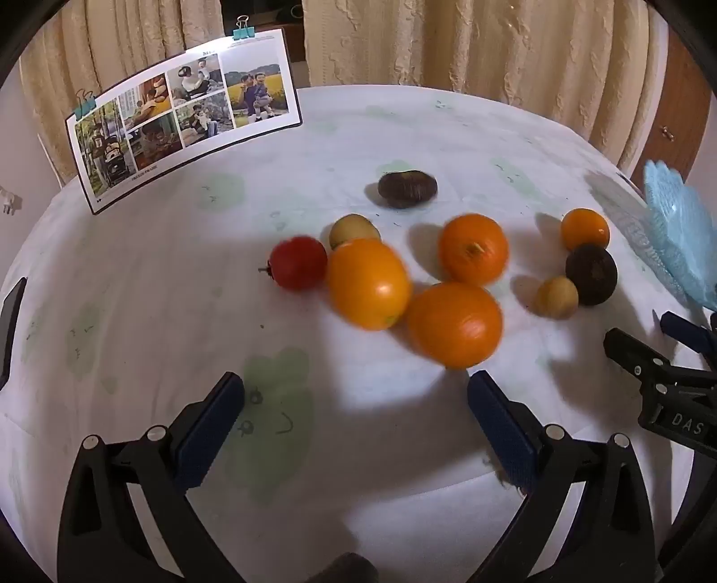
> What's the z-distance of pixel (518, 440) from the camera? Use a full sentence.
Relative to the camera, pixel (518, 440) sits at a depth of 0.062 m.
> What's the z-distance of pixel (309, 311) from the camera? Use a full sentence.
Relative to the camera, pixel (309, 311) sits at a depth of 0.135 m.
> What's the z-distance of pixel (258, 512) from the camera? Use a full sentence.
Relative to the camera, pixel (258, 512) sits at a depth of 0.080 m.
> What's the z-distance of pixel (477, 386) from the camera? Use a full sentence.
Relative to the camera, pixel (477, 386) sits at a depth of 0.096 m.
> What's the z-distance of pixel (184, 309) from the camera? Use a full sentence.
Relative to the camera, pixel (184, 309) sits at a depth of 0.135 m.
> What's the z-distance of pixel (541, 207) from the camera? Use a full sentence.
Relative to the camera, pixel (541, 207) sits at a depth of 0.193 m.
